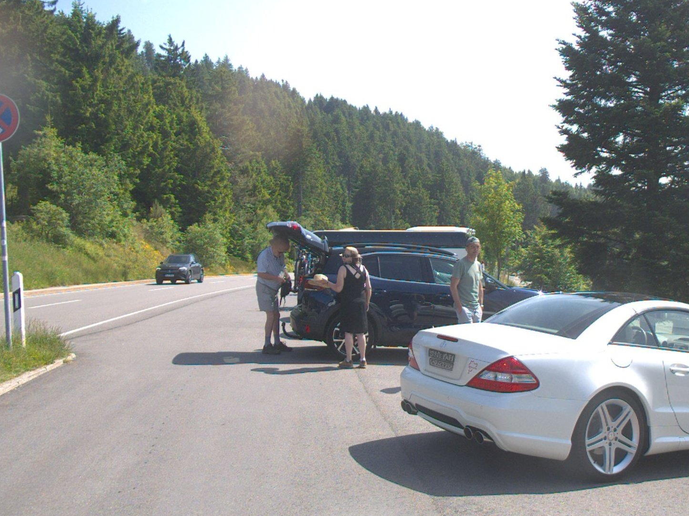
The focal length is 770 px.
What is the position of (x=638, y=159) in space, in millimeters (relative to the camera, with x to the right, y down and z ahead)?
(7332, -2360, 18851)

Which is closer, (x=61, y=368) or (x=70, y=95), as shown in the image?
(x=61, y=368)

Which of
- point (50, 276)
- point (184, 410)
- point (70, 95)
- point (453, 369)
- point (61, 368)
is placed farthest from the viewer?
point (70, 95)

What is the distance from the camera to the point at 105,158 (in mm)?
58911

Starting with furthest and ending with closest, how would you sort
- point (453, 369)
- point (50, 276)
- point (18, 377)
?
point (50, 276) > point (18, 377) > point (453, 369)

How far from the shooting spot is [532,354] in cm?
534

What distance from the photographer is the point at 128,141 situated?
229 ft

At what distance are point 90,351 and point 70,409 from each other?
174 inches

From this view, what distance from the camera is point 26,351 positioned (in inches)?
391

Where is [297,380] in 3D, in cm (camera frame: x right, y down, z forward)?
(-56, 142, 937)

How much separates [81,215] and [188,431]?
53603 millimetres

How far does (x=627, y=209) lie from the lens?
712 inches

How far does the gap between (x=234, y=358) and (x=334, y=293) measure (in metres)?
1.70

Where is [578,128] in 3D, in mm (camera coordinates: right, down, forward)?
(6811, -3609, 22078)

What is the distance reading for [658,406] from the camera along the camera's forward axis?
5600 millimetres

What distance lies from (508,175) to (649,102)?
25.1 ft

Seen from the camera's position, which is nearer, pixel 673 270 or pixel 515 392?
pixel 515 392

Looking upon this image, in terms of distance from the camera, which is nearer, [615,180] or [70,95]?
[615,180]

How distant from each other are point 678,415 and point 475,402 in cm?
162

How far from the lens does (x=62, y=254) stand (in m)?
43.7

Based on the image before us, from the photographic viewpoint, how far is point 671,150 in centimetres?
2065

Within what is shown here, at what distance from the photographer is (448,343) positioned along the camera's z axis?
233 inches

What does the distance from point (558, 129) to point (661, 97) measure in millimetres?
3214
